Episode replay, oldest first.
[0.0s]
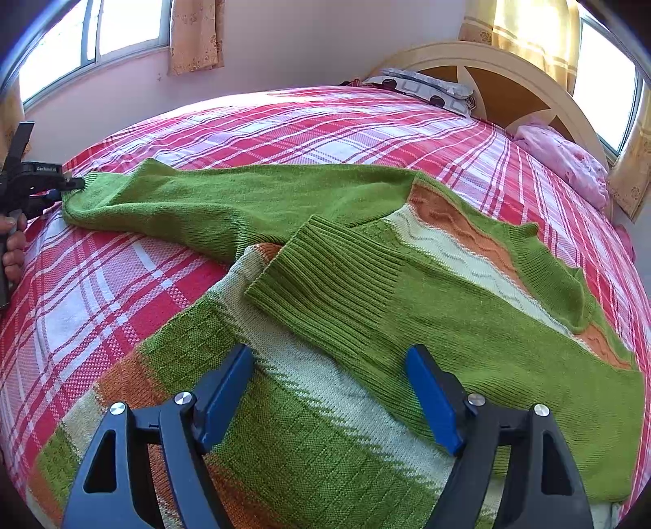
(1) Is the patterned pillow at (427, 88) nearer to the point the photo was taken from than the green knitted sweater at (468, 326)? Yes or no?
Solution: no
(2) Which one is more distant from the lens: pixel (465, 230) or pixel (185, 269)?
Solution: pixel (465, 230)
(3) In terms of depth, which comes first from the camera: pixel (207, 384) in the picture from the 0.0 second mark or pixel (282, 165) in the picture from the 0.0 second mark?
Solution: pixel (207, 384) in the picture from the 0.0 second mark
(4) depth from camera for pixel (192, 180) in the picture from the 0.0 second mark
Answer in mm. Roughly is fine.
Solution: 198 mm
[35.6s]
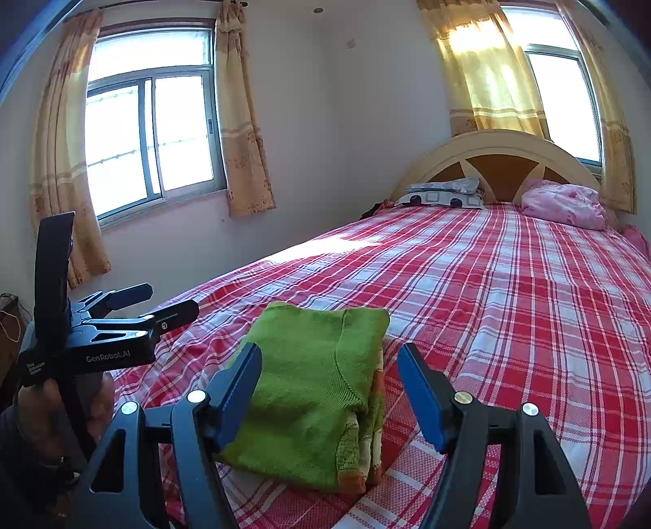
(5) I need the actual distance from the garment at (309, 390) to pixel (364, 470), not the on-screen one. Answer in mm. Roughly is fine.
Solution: 98 mm
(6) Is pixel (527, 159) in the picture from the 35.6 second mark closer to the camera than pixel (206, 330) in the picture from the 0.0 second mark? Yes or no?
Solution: no
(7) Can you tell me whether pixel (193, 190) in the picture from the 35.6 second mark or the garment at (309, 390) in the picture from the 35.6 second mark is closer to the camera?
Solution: the garment at (309, 390) in the picture from the 35.6 second mark
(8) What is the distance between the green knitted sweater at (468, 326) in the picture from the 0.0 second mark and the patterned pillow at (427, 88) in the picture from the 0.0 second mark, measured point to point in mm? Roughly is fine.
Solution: 1365 mm
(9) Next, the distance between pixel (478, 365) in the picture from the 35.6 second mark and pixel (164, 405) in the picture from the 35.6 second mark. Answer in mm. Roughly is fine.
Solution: 451 mm
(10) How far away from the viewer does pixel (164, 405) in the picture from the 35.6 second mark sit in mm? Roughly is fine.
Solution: 285 mm
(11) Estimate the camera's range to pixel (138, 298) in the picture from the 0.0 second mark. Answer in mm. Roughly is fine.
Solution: 117 mm
